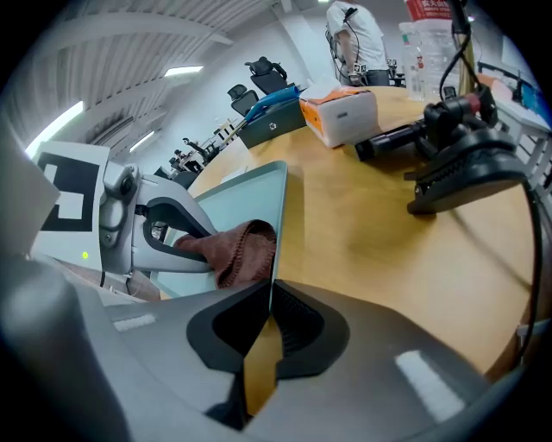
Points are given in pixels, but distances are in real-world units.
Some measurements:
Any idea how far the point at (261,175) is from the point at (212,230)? About 148 mm.
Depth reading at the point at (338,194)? About 138 mm.
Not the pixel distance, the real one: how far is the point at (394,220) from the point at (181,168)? About 5066 mm.
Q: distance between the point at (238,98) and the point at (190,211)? About 2440 mm.
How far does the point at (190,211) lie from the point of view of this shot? About 134 mm.
